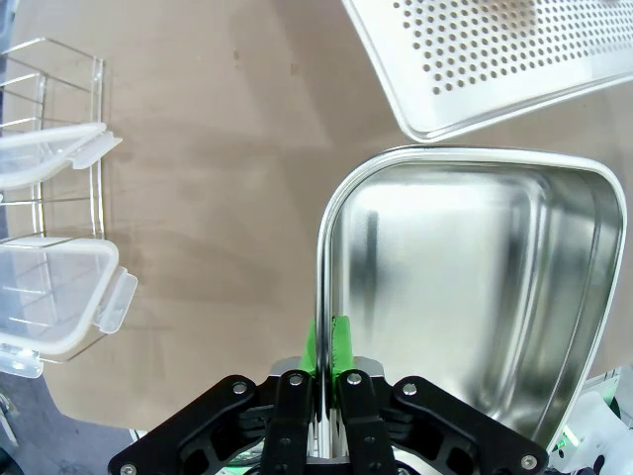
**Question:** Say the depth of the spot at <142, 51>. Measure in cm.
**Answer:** about 30.4 cm

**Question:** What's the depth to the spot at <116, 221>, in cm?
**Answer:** about 33.4 cm

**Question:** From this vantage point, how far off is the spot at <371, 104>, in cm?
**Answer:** about 32.3 cm

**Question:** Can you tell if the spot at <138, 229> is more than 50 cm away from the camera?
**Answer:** no

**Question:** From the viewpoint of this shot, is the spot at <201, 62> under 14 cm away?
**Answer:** no

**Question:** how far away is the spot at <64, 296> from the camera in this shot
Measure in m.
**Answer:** about 0.339 m

